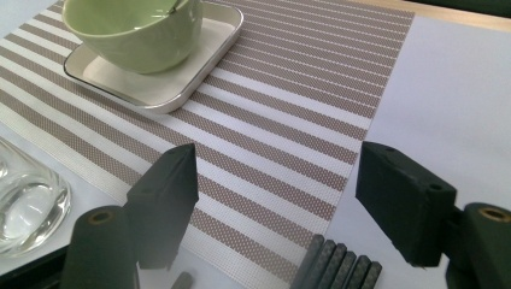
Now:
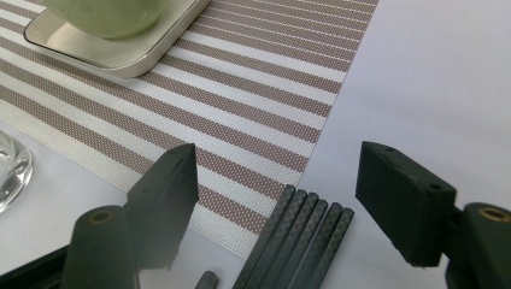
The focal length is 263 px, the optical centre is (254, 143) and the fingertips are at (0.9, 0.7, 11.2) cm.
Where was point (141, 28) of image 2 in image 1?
[173, 64]
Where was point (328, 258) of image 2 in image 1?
out of view
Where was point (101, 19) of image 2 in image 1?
[137, 58]
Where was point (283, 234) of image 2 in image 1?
[314, 284]
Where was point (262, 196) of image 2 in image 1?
[280, 237]
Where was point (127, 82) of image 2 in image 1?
[159, 117]
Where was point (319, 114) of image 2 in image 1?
[346, 161]
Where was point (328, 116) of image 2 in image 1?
[355, 163]
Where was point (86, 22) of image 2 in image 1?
[122, 60]
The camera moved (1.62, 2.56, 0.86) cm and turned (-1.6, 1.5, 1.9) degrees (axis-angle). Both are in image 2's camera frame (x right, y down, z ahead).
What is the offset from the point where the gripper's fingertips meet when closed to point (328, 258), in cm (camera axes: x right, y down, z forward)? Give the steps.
Match in image 1: out of view, so can't triangulate
Depth ~ 13.4 cm
Right of the camera = (x - centre x) * depth / focal length = (328 - 254) * 13.4 / 263 = 3.8 cm
Down from the camera = (y - centre y) * depth / focal length = (258 - 143) * 13.4 / 263 = 5.9 cm
Offset = (right, down, depth) - fingertips = (3.8, 5.9, 13.4) - (0.9, 0.7, 11.2) = (2.9, 5.2, 2.2) cm
Is that point where the fingertips would close? no
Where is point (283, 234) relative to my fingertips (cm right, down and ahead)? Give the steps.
Match in image 1: (314, 284)
Lens distortion: small
Corrected for the turn = (314, 284) rotated by (1.6, -1.5, -1.9) degrees = (310, 272)
Disparity in y = 272 - 234 = 38 px
Pixels from centre = 272 - 143 = 129 px
Depth = (focal length * move down - pixels from centre * move ahead) / disparity = (263 * 2.56 - 129 * 0.86) / 38 = (673.28 - 110.94) / 38 = 562.34 / 38 = 14.8 cm
Right of the camera = (x - centre x) * depth / focal length = (283 - 254) * 14.8 / 263 = 1.6 cm
Down from the camera = (y - centre y) * depth / focal length = (234 - 143) * 14.8 / 263 = 5.1 cm
Offset = (right, down, depth) - fingertips = (1.6, 5.1, 14.8) - (0.9, 0.7, 11.2) = (0.7, 4.4, 3.6) cm
Is that point where the fingertips would close? no
